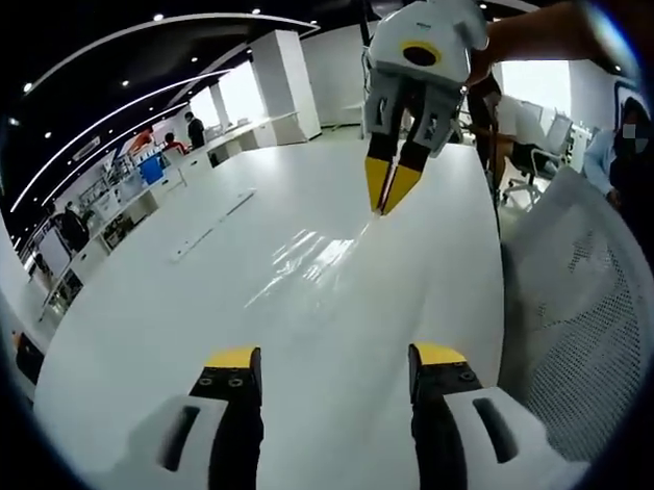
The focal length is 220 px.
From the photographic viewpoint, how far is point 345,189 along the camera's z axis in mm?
497

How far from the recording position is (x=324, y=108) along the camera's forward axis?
14.404 ft

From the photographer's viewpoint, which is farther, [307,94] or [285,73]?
[307,94]

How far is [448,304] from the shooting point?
0.224 metres

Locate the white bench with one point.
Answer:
(150, 339)

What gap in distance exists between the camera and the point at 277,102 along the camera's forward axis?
383.3 centimetres

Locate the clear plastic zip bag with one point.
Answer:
(306, 256)

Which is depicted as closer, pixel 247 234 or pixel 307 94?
pixel 247 234

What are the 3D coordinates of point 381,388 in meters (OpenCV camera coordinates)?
(0.051, 0.136, 0.173)

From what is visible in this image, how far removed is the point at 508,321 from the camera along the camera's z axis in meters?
0.185

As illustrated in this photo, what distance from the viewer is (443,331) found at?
0.660 feet

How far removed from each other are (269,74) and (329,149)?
426.8cm

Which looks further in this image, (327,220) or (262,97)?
(262,97)

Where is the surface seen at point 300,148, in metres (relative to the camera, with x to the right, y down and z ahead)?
(-0.123, -0.440, 0.933)

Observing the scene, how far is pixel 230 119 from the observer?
4.806 meters

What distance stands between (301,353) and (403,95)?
27.8 cm

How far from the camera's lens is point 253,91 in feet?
13.342

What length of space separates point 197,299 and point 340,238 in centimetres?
26.5

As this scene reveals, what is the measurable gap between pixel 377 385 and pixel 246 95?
5.889m
